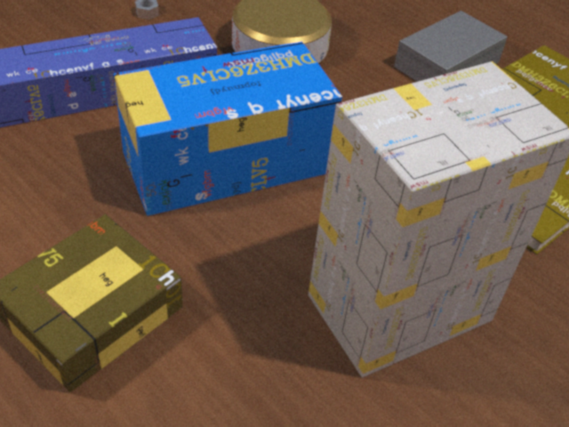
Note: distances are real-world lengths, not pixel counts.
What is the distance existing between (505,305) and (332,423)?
142 millimetres

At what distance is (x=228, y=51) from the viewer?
2.087 feet

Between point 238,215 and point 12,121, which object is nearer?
point 238,215

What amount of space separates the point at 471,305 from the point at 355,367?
76 millimetres

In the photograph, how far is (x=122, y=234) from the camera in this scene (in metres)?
0.441

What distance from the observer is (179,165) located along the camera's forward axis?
1.550 ft

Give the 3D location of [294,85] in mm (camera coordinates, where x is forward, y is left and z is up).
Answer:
(489, -7, 86)

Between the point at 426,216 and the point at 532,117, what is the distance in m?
0.076

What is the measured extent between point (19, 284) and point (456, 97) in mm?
259

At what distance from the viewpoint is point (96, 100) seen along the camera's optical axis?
0.563 meters

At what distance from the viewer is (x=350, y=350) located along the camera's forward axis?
1.379 ft

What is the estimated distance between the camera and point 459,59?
0.601m

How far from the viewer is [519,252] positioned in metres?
0.402

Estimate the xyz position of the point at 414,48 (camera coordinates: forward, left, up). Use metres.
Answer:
(0.608, -0.109, 0.138)

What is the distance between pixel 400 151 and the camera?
326 millimetres

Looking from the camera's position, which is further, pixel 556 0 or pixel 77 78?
pixel 556 0
